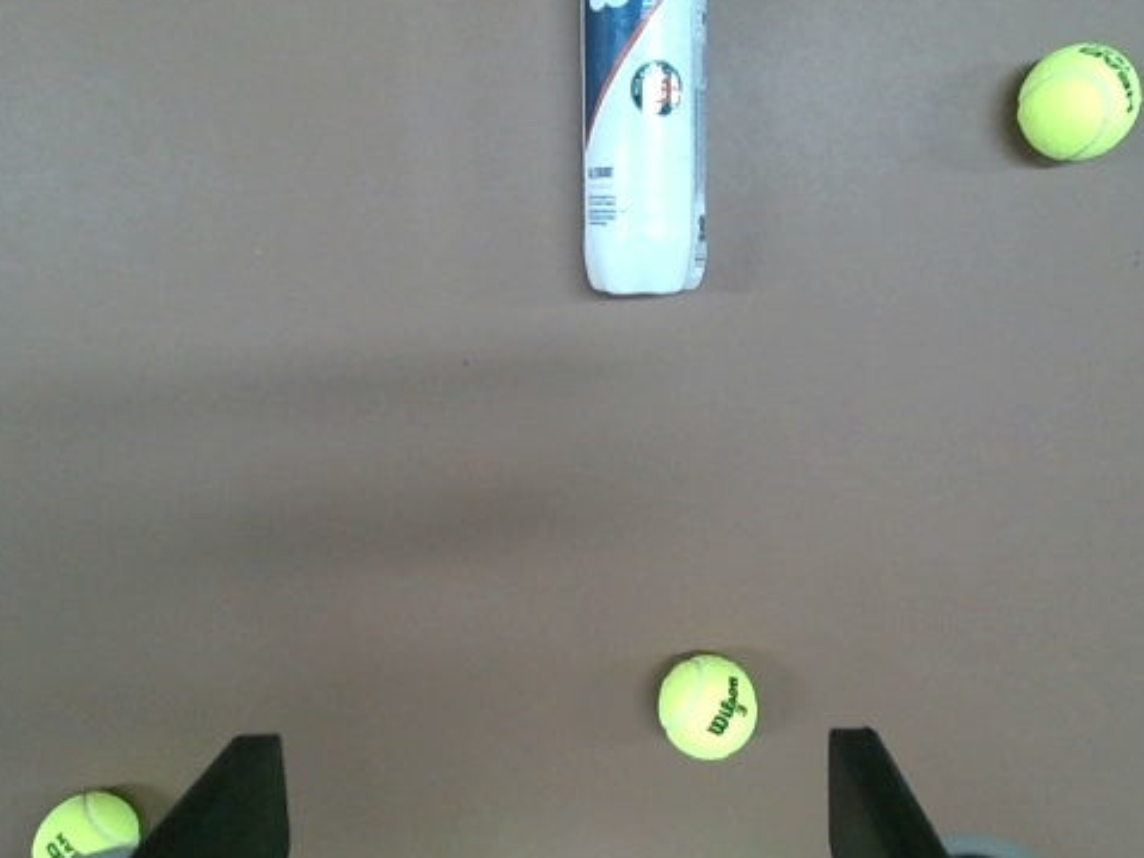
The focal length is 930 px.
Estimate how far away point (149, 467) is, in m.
0.641
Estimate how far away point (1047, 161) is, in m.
0.590
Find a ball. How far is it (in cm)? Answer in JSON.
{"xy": [1078, 99], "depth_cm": 52.8}
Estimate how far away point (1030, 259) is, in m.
0.604
